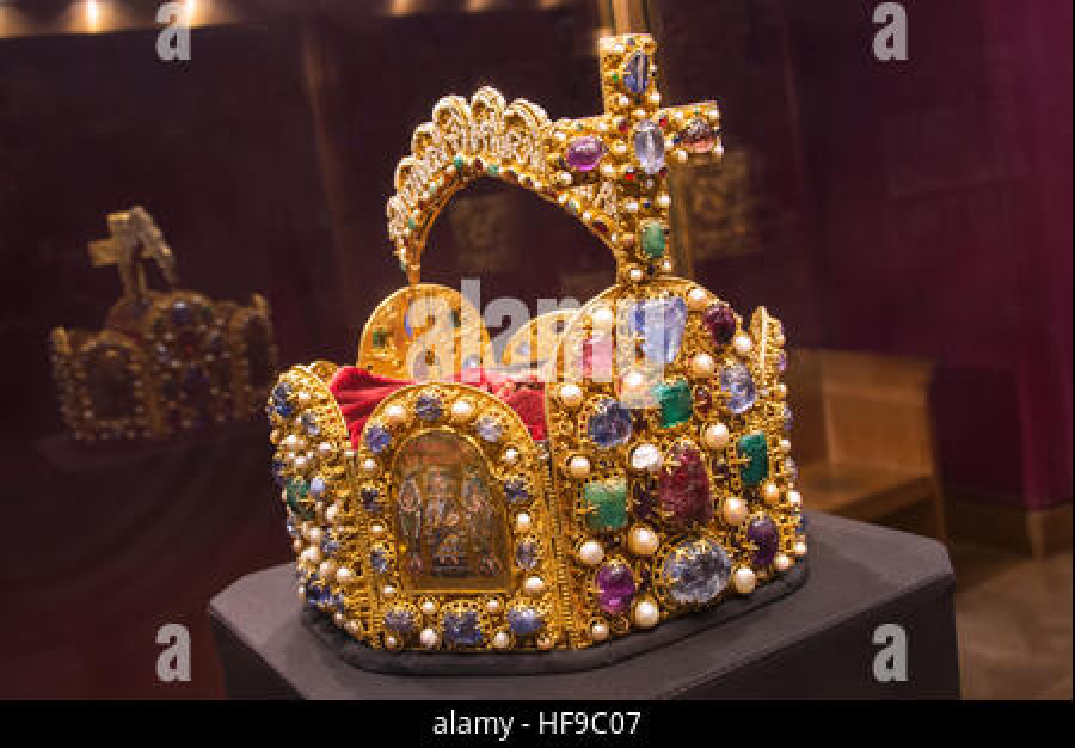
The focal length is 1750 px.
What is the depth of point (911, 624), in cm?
74.9
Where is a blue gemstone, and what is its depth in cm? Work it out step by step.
Pixel: (660, 328)
Edges: (658, 299), (665, 364)
Span in pixels = sqrt((665 - 658)^2 + (364 - 299)^2) = 65 px
Physical span ≈ 2.7 cm
Depth = focal length * physical span / span in pixels = 1750 * 2.7 / 65 = 72.7 cm
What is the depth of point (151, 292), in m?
0.986
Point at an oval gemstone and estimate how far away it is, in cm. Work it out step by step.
Pixel: (684, 486)
Edges: (682, 443), (689, 522)
Span in pixels = sqrt((689 - 682)^2 + (522 - 443)^2) = 79 px
Physical span ≈ 3.3 cm
Depth = focal length * physical span / span in pixels = 1750 * 3.3 / 79 = 73.1 cm
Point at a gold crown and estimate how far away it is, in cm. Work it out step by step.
Pixel: (557, 438)
Edges: (452, 648), (653, 41)
Span in pixels = sqrt((653 - 452)^2 + (648 - 41)^2) = 639 px
Physical span ≈ 27.0 cm
Depth = focal length * physical span / span in pixels = 1750 * 27.0 / 639 = 73.9 cm
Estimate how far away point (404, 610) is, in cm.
74.6
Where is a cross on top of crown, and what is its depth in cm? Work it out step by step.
Pixel: (629, 156)
Edges: (622, 280), (639, 34)
Span in pixels = sqrt((639 - 622)^2 + (280 - 34)^2) = 247 px
Physical span ≈ 10.2 cm
Depth = focal length * physical span / span in pixels = 1750 * 10.2 / 247 = 72.3 cm
